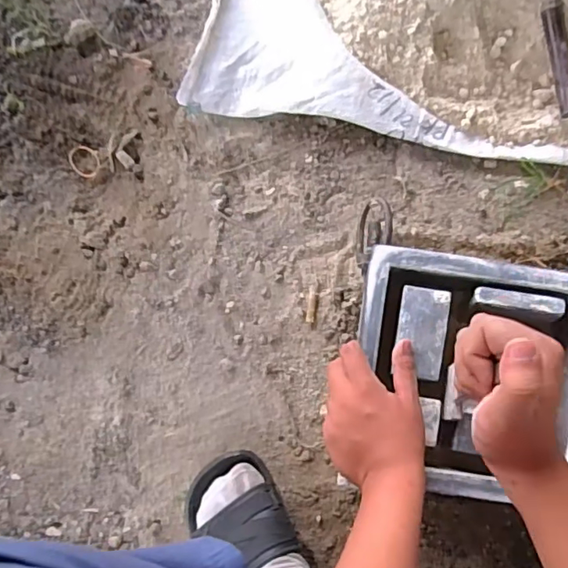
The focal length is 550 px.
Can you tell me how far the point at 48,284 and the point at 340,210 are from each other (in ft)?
1.25

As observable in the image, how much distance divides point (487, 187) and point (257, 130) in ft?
1.00

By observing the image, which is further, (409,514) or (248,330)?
(248,330)

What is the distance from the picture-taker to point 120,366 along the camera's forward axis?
70.4 centimetres

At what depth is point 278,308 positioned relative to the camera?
700mm

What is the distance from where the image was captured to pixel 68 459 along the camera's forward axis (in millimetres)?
688

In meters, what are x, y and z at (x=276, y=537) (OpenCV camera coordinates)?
(-0.007, 0.287, 0.589)

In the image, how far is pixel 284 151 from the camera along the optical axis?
73.7cm

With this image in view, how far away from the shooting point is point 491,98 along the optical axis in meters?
0.71

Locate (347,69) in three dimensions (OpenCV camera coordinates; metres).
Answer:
(0.082, -0.256, 0.705)

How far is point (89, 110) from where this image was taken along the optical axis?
76.0cm

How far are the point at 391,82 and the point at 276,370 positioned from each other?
0.39m

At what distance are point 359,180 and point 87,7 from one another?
0.42 metres

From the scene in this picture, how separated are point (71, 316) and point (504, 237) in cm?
55.5

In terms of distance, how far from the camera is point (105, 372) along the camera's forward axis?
0.70 metres

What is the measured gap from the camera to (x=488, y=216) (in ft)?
2.29

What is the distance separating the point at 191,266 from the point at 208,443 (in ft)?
0.74

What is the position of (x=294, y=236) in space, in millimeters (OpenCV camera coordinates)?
(17, -55, 712)

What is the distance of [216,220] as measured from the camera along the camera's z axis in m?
0.72
